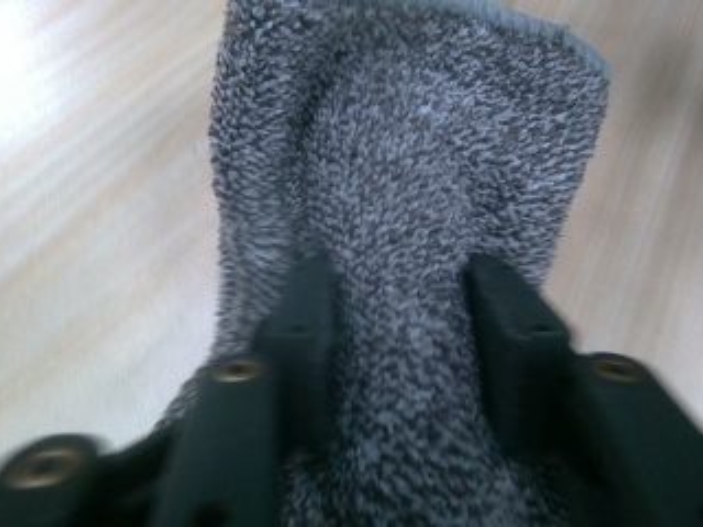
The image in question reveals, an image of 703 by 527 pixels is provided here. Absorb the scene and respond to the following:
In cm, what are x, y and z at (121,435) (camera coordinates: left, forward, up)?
(5.5, 11.3, -4.1)

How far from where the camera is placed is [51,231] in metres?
0.133

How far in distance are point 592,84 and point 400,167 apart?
0.042m

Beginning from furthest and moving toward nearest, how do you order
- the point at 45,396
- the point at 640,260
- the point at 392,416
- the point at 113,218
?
the point at 640,260, the point at 113,218, the point at 45,396, the point at 392,416

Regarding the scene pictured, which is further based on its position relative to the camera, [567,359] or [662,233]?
[662,233]

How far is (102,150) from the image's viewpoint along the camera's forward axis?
147 millimetres

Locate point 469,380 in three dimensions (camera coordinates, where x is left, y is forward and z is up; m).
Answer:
(-0.019, 0.076, -0.019)

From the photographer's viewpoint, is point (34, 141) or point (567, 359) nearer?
point (567, 359)

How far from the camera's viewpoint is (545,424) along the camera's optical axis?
0.070m

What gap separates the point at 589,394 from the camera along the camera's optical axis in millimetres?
64

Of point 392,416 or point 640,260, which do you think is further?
point 640,260

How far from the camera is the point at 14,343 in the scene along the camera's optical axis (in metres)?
0.118

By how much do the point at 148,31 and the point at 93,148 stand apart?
5.5 cm

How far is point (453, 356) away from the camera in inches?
3.04

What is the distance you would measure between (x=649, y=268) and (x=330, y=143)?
0.130m

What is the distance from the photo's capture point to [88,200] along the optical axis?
0.139m

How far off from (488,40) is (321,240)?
0.163 feet

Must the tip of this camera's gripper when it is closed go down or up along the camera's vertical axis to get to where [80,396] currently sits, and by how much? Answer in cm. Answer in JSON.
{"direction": "down", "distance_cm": 2.5}

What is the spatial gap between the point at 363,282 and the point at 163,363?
0.229ft

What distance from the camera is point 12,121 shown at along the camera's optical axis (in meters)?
0.147

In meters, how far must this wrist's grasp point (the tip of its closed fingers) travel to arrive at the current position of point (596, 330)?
0.076

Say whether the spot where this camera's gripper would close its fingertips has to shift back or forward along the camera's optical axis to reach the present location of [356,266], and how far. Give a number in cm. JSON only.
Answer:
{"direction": "back", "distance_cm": 3.3}

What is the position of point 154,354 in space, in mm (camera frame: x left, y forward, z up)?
(51, 123, -24)

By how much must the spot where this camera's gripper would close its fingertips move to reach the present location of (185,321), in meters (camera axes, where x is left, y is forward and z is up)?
(0.054, 0.014, -0.008)

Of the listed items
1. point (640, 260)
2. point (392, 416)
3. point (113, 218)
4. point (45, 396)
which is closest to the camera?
point (392, 416)

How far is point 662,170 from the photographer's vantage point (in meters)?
0.184

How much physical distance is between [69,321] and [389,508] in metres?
0.099
